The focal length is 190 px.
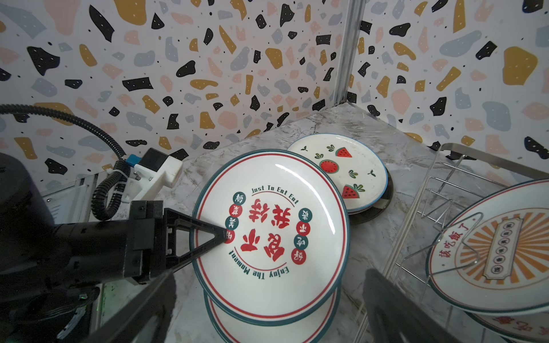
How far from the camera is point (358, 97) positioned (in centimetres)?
64.6

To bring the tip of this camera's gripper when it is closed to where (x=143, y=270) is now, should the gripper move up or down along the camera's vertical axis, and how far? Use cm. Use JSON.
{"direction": "down", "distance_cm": 3.9}

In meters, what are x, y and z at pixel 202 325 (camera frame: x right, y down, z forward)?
(-0.091, 0.198, 0.260)

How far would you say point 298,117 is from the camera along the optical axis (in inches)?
26.95

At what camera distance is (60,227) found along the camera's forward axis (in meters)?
0.177

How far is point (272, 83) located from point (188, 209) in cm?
40.0

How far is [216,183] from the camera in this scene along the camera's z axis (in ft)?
0.870

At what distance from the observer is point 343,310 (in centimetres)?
26.2

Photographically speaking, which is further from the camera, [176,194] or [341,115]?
[341,115]

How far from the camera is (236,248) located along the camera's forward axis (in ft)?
0.802

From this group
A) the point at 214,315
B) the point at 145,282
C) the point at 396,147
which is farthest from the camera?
the point at 396,147

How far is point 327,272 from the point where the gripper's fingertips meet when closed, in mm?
149

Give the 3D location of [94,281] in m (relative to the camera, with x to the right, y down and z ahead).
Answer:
(-0.163, 0.097, 0.178)

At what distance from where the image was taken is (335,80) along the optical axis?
0.665 metres

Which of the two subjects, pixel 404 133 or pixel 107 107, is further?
pixel 404 133

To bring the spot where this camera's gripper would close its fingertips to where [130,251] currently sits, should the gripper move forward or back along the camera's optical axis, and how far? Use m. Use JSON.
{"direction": "forward", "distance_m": 0.078}

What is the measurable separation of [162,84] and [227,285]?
0.433m

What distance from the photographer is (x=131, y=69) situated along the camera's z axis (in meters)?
0.406

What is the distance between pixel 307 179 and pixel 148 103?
41.9 cm

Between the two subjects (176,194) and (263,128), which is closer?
(176,194)

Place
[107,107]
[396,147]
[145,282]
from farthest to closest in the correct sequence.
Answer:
[396,147]
[107,107]
[145,282]

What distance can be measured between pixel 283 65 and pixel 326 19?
164mm

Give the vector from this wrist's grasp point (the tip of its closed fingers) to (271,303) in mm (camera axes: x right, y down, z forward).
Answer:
(3, 85, 114)

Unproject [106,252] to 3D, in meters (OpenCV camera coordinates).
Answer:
(-0.151, 0.071, 0.176)

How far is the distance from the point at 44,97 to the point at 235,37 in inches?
15.75

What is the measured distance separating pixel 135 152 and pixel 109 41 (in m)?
0.234

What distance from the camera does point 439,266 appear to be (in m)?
0.267
